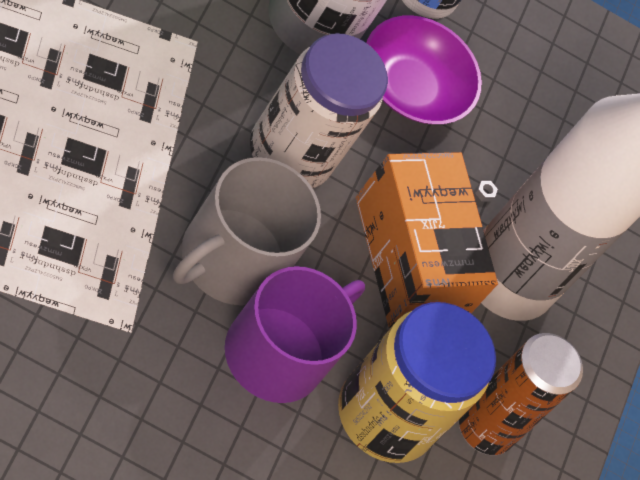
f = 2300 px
How far does the bowl near (x=426, y=70) sit from the jar near (x=417, y=382) in meters? Roughly is fine. Digits only. 0.4
Calculate the distance from the mug near (x=257, y=218) to the spot at (x=467, y=225). Give it in meters. Roughly is fine. Digits only. 0.2
Tell me if the bowl near (x=426, y=70) is nearer to the camera than 4 metres. Yes.
If you stretched a string from the spot at (x=619, y=441) straight to the spot at (x=46, y=129), how long would it be in meters? Roughly is fine. Digits only. 1.1
The spot at (x=619, y=441) or the mug near (x=257, y=218), which one's closer? mug near (x=257, y=218)
